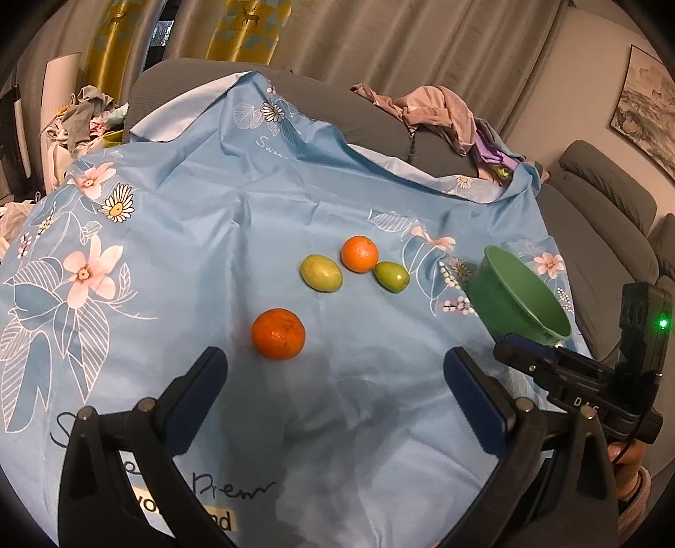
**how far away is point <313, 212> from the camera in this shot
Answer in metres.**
0.347

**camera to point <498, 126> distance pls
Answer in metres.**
1.146

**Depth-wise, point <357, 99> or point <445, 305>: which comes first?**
point <445, 305>

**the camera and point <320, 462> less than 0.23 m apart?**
Yes

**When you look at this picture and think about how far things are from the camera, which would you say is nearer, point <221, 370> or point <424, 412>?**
point <221, 370>

